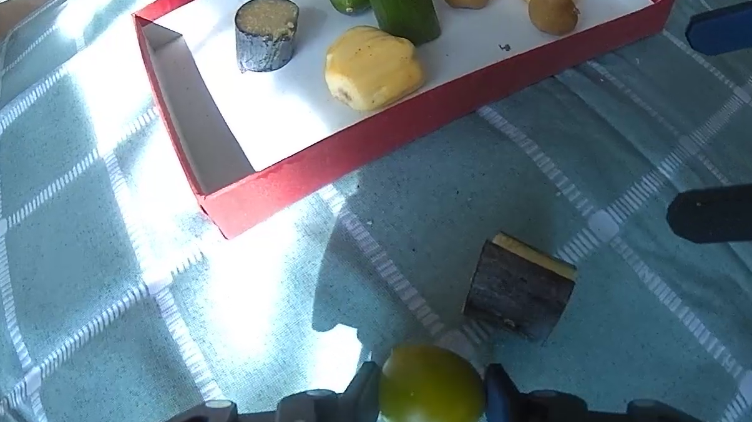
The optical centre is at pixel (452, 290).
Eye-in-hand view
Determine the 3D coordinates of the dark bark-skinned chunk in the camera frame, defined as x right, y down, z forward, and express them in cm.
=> (2.9, 1.2, 15.7)
